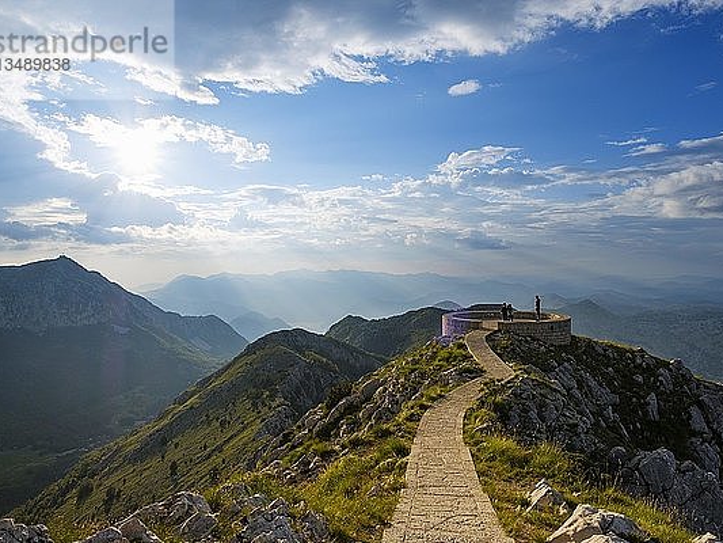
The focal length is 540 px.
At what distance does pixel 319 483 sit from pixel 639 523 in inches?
434

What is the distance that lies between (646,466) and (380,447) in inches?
596

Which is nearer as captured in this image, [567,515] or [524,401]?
[567,515]

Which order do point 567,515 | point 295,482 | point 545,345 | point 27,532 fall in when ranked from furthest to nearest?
1. point 545,345
2. point 295,482
3. point 567,515
4. point 27,532

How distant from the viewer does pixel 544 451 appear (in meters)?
20.7

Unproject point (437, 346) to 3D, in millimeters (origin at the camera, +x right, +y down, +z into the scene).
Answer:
(7372, 7359, 51890)

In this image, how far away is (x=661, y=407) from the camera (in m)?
50.1

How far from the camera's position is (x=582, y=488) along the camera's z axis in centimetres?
1698

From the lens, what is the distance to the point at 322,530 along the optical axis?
535 inches

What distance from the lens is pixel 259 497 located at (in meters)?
14.9

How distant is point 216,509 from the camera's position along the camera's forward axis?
47.7 feet

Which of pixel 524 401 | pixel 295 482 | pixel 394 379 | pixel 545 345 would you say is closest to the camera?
pixel 295 482

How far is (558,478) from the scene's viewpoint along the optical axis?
59.0ft

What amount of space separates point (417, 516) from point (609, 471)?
596 inches

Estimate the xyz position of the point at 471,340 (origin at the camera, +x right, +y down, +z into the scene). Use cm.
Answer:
(1028, 647, 4999)

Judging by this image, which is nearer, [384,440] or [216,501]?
[216,501]

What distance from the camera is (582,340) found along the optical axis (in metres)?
56.6

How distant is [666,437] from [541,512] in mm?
39987

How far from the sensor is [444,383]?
3684 centimetres

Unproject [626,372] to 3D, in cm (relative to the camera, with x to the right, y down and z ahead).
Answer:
(2645, 1017, 5301)

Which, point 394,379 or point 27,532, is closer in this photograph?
point 27,532

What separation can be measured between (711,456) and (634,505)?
41.1 m

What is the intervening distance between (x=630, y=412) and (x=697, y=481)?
15736mm
